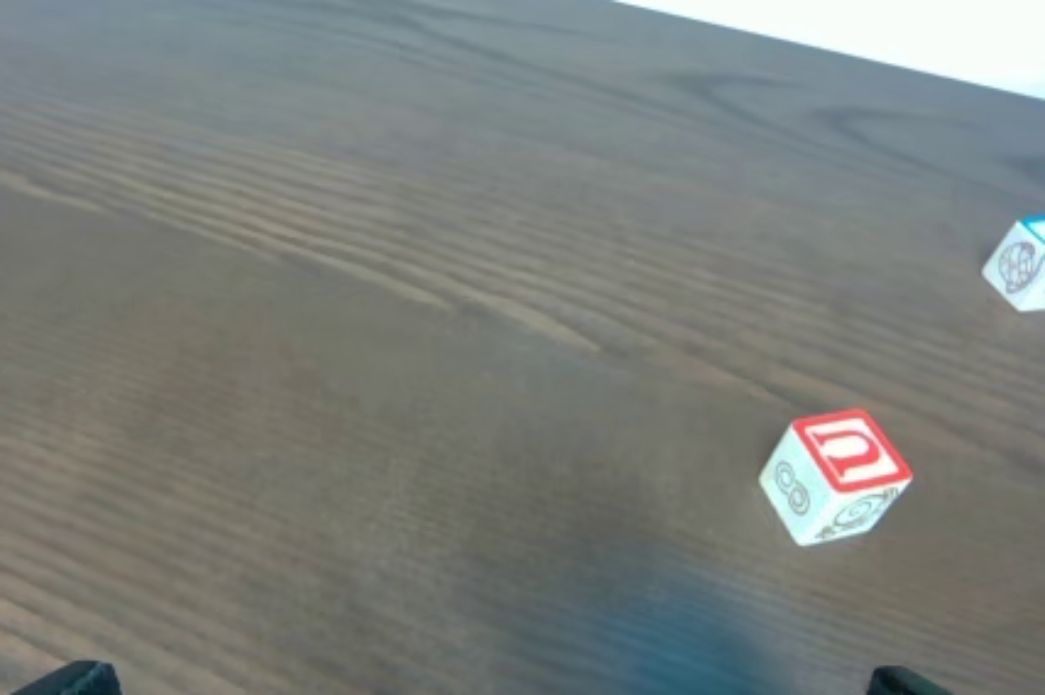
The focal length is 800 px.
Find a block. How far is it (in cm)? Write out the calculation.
Location: (838, 473)
Opposite edges: (793, 422), (869, 528)
Size in the image = sqrt((869 - 793)^2 + (528 - 422)^2) = 130 px
Actual size ≈ 4.3 cm
Depth = focal length * actual size / size in the image = 800 * 4.3 / 130 = 26.5 cm
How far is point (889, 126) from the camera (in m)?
0.47
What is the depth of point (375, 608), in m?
0.23
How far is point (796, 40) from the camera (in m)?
0.53
